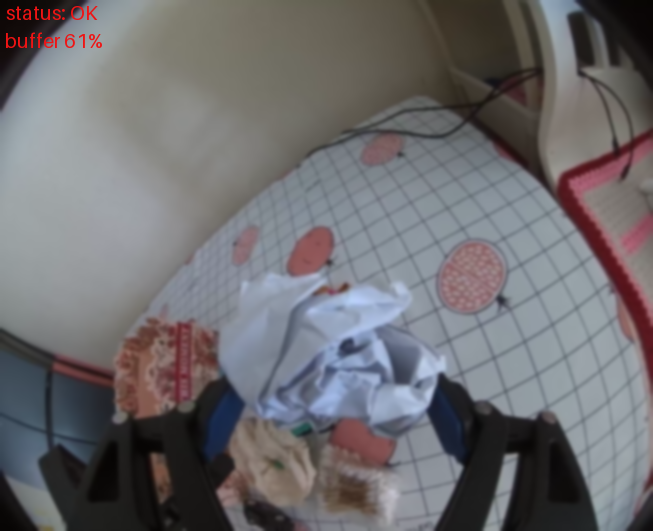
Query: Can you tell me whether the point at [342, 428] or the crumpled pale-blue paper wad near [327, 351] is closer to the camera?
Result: The crumpled pale-blue paper wad near [327, 351].
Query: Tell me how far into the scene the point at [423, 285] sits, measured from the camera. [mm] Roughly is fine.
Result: 217 millimeters.
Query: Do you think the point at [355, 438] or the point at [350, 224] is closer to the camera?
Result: The point at [355, 438].
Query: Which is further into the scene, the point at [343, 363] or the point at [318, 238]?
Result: The point at [318, 238].
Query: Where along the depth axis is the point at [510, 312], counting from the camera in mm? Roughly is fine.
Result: 159 millimeters.
